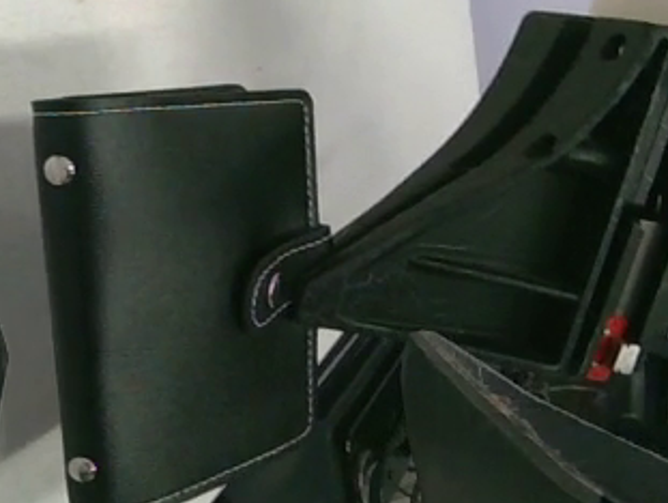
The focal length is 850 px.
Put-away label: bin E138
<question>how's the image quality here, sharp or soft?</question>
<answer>It's a bit soft and low-res, but the main shapes are still clear.</answer>
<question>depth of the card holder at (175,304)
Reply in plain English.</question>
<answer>Its depth is about 204 millimeters.</answer>
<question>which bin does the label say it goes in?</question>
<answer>Bin E138</answer>
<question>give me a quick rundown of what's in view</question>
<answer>A black leather-look case with a snap strap and pale stitching stands upright on the left, against a light background. Black gripper-like parts come in from the right, touching or overlapping the strap area. There's also a small red and white piece near the right edge.</answer>
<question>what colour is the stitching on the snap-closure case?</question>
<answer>The stitching is white or light grey.</answer>
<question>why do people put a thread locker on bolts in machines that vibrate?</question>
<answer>It helps keep the bolts from working loose under vibration.</answer>
